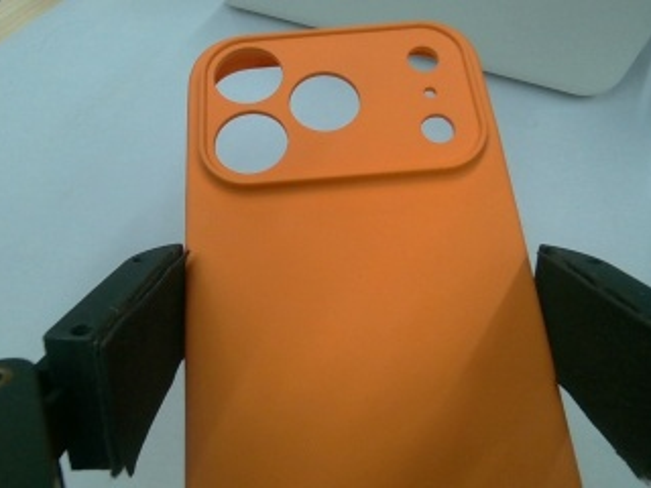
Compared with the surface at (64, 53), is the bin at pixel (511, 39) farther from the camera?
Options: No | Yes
No

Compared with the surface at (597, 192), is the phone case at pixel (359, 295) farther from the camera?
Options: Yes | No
No

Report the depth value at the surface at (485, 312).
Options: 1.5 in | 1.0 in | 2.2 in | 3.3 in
3.3 in

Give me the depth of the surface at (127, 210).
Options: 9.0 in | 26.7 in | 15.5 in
9.0 in

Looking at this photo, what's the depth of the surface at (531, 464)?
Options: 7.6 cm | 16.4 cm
7.6 cm

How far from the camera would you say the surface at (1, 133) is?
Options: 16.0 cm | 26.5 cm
26.5 cm

